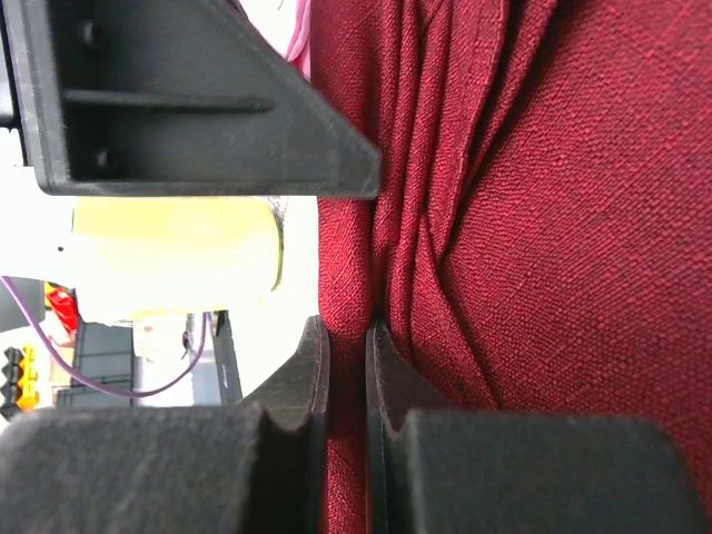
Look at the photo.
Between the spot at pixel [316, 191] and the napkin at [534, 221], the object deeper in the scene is the spot at pixel [316, 191].
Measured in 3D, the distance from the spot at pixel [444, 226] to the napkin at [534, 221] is 0.03 m.
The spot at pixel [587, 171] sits 0.09 m from the camera.
